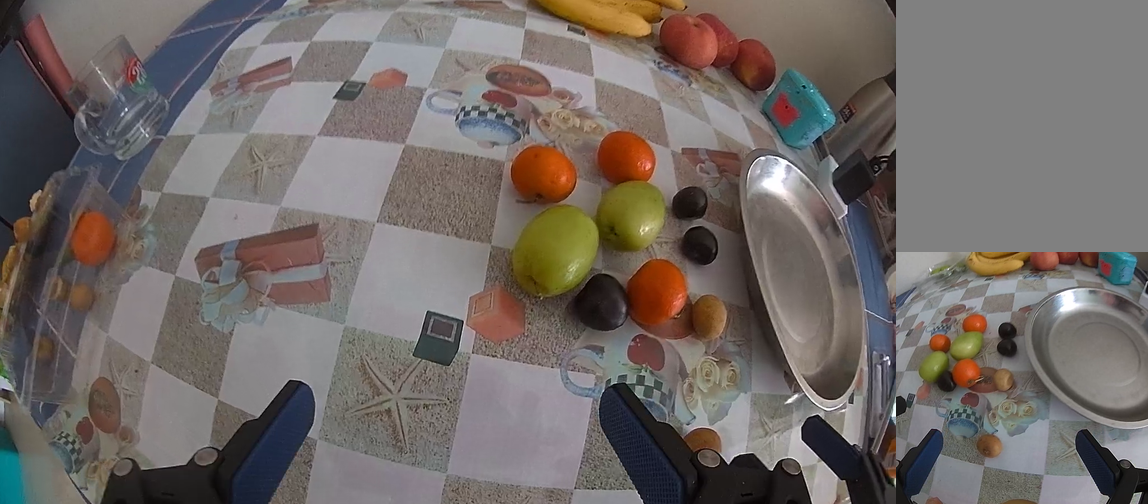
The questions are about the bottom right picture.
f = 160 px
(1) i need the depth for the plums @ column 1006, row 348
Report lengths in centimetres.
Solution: 20.5 cm.
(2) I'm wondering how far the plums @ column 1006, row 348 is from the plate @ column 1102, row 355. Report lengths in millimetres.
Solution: 134 mm.
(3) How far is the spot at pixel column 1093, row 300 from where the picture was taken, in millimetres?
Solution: 235 mm.
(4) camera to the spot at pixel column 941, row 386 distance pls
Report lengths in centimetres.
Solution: 19.3 cm.
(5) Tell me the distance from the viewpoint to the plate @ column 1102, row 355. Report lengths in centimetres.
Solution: 19.9 cm.
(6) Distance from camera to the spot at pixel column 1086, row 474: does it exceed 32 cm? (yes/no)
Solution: No.
